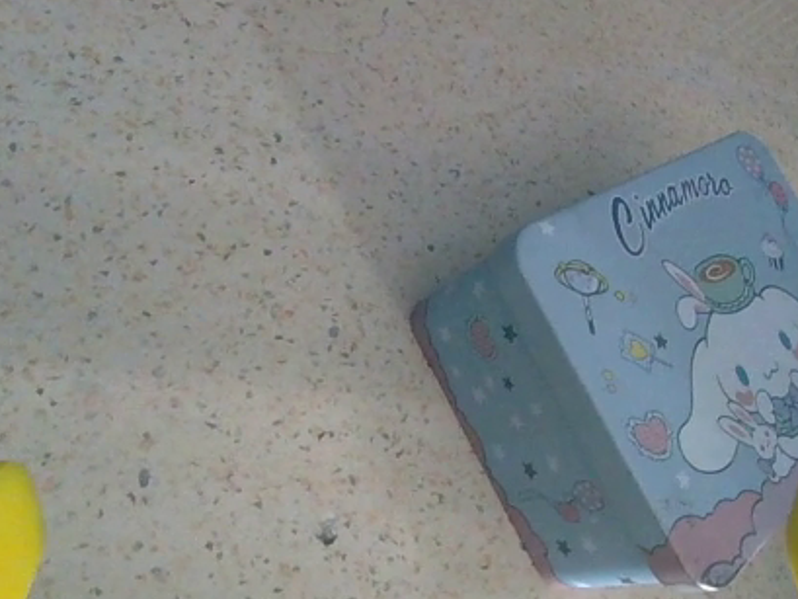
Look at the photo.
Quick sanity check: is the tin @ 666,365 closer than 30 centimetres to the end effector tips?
yes
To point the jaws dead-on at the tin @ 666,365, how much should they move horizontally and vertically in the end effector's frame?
8.7 centimetres right; 8.8 centimetres down
